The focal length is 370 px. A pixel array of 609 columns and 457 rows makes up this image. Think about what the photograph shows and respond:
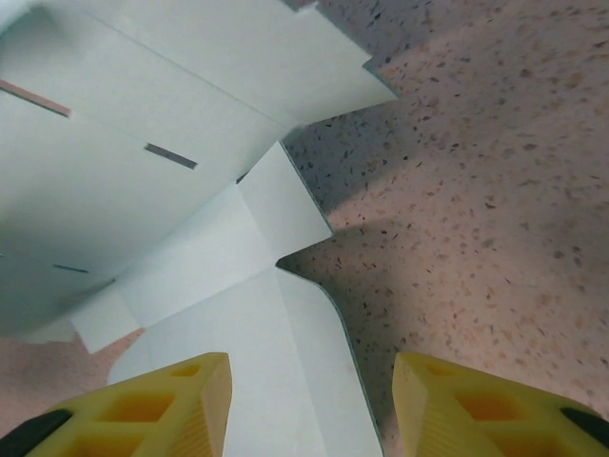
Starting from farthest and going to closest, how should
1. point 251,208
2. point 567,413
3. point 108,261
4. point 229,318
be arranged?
point 108,261, point 229,318, point 251,208, point 567,413

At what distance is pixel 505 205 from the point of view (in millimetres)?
125

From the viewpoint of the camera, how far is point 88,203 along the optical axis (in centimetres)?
16.0

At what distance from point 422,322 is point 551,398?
7.6 cm

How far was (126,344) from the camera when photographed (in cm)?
26.7

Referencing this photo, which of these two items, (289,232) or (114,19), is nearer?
(114,19)

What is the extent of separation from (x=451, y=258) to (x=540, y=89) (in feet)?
0.205

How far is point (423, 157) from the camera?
0.466 feet

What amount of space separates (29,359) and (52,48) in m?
0.397

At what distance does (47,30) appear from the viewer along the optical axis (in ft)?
0.290

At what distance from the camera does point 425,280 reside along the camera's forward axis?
141 mm

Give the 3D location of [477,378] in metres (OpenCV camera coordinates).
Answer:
(0.034, 0.029, 0.074)

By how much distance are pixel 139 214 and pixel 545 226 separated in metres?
0.166

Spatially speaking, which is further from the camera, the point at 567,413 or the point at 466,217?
the point at 466,217

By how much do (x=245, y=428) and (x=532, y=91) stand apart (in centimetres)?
19.3

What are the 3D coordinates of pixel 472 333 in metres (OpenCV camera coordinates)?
(0.059, 0.036, 0.131)

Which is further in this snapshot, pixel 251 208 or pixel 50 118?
pixel 251 208

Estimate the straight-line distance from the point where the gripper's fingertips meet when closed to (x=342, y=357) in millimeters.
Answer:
60

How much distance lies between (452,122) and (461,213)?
0.111 feet

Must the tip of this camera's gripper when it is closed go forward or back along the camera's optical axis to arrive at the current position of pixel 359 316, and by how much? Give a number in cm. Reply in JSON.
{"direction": "forward", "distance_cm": 6.4}

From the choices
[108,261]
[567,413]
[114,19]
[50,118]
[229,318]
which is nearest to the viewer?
[567,413]

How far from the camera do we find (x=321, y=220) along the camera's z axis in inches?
4.95

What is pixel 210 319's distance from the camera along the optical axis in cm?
20.4

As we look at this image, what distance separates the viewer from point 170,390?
7.1 cm

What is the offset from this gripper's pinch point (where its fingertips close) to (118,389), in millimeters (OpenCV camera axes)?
(-37, -4, -22)

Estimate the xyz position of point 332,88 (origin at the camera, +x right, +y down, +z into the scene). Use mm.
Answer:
(8, -41, 106)

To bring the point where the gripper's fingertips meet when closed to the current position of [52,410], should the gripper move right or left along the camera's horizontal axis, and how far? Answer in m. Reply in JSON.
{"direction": "left", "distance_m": 0.046}
